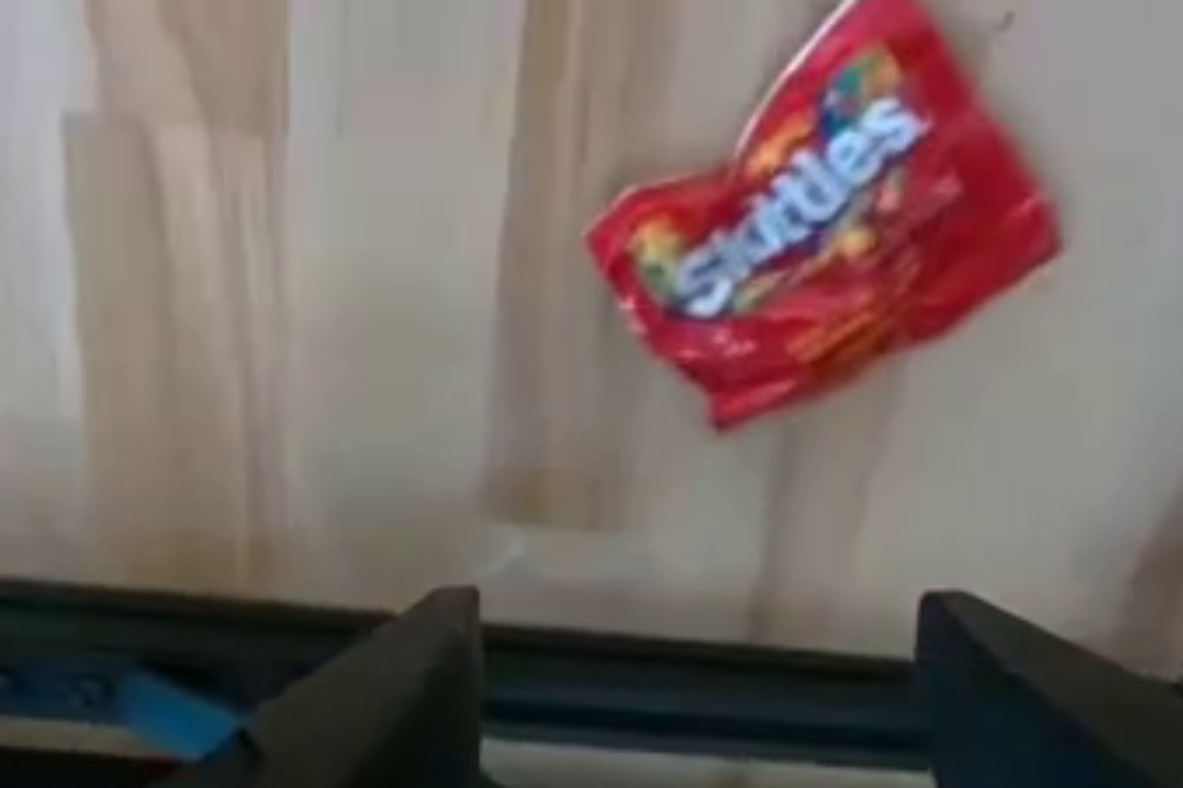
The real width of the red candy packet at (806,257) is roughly 80 mm.
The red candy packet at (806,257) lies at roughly 225 mm from the camera.
